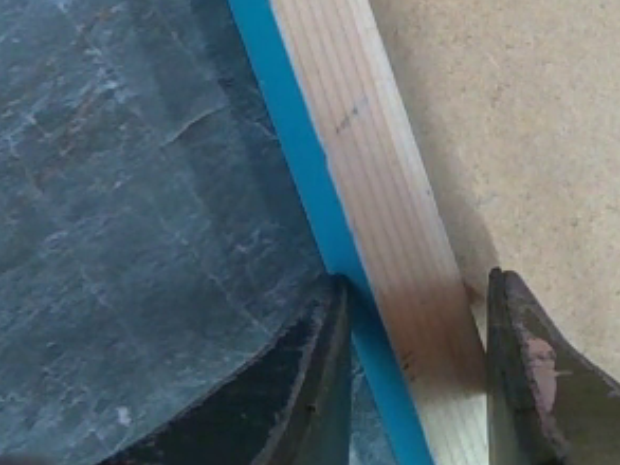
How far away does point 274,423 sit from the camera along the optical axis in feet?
0.29

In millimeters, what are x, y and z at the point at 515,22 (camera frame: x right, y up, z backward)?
(34, 35, -147)

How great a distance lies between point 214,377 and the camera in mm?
150

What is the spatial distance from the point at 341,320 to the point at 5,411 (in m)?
0.05

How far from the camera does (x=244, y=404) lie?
94 mm

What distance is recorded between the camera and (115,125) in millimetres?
141

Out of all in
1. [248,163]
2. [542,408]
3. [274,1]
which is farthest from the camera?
[248,163]

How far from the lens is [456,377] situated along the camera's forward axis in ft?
0.47

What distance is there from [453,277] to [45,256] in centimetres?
6.1

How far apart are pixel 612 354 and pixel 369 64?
0.237ft

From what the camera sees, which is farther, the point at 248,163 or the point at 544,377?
the point at 248,163

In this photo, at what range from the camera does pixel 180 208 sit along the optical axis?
14.5cm

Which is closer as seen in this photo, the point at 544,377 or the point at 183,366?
the point at 544,377

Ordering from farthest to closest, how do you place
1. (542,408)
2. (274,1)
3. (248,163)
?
(248,163), (274,1), (542,408)

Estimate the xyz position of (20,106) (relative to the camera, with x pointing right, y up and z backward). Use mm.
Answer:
(-41, 18, -136)

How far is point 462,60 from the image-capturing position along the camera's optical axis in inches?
5.71

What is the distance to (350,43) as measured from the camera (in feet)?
0.42

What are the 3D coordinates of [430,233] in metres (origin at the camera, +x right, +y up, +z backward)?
(0.019, 0.000, -0.138)

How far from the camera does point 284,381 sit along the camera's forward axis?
0.10 meters

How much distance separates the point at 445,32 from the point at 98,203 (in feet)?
0.20

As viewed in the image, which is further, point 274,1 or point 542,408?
point 274,1

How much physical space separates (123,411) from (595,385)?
79 millimetres

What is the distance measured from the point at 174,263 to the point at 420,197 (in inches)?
1.56
